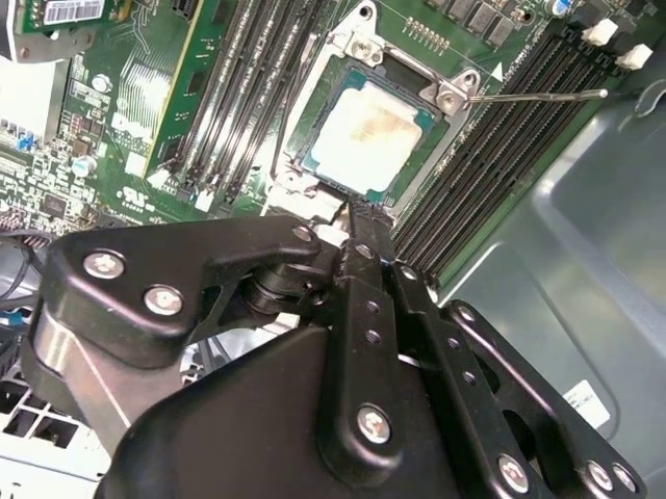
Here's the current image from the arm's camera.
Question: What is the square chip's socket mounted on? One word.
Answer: Motherboard

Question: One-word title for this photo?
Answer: Electronics

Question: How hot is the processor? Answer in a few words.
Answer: Can't tell from a photo.

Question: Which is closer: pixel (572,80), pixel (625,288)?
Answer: Pixel (625,288).

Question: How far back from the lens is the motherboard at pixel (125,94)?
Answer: The camera is 19.2 cm from the motherboard at pixel (125,94).

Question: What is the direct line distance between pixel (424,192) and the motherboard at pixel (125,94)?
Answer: I'd say 15.4 cm.

